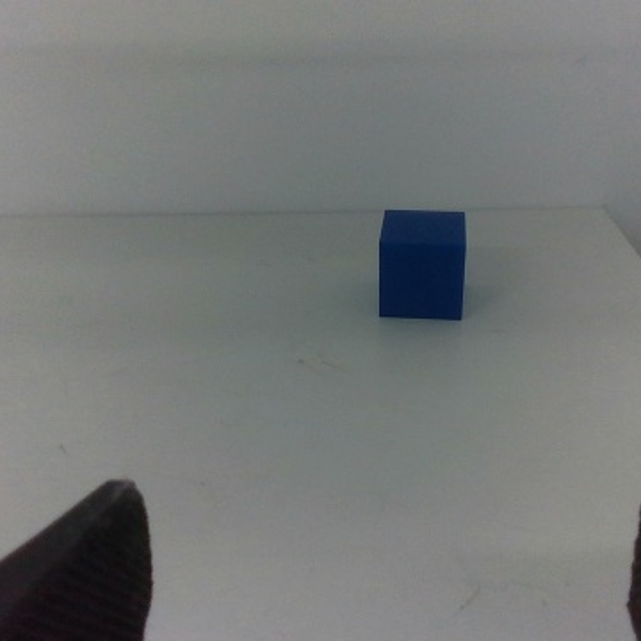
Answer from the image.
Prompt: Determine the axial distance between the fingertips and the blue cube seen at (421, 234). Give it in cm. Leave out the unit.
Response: 36.4

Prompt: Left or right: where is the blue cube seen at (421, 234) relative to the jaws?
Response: right

